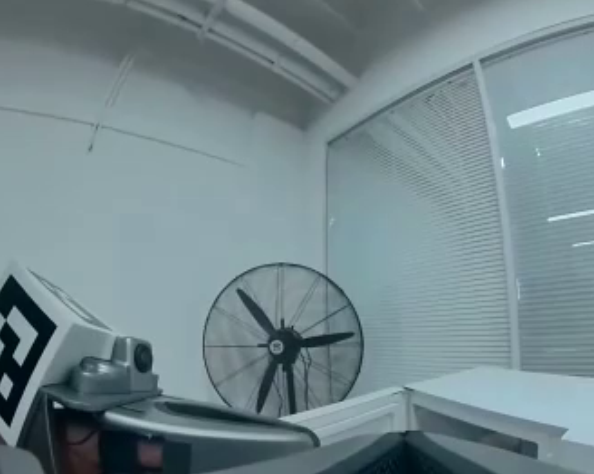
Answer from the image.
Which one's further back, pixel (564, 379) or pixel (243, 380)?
pixel (243, 380)
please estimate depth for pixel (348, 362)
1.22 m
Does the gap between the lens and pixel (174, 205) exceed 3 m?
nope
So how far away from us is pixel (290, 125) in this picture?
2.34 m
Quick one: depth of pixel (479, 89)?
1.04 m
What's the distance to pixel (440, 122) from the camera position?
1.20 m
